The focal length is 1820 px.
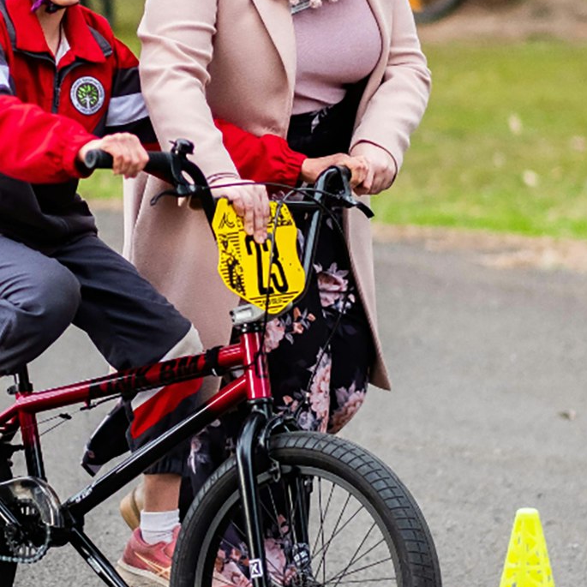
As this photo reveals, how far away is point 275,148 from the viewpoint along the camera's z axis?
159 inches

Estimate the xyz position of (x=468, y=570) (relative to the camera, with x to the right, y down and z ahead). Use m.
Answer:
(0.49, 0.78, 5.19)

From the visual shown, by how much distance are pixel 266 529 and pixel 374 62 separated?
45.4 inches

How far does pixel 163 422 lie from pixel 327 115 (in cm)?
82

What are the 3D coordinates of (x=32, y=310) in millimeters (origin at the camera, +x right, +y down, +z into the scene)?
(-539, 36, 3739)

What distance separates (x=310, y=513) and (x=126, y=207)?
92 cm

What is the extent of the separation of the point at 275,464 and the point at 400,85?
1.02 m

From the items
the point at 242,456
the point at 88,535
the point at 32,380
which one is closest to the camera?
the point at 242,456

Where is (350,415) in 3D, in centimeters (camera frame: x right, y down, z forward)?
(14, 30, 444)

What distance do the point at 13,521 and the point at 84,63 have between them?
3.35 feet

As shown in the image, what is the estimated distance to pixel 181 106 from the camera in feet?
12.9

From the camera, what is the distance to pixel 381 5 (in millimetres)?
4264

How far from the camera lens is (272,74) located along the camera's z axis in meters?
4.12

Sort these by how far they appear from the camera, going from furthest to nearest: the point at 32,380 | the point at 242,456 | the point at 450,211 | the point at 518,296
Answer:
the point at 450,211, the point at 518,296, the point at 32,380, the point at 242,456

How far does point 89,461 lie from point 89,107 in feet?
2.90

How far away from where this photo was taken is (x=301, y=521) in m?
3.84

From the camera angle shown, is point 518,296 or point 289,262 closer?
point 289,262

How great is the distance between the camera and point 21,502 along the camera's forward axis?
4041 millimetres

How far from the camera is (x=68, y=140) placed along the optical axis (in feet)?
11.6

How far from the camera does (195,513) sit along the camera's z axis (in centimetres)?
381

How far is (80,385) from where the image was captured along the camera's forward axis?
399 centimetres

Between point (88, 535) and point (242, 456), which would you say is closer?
point (242, 456)
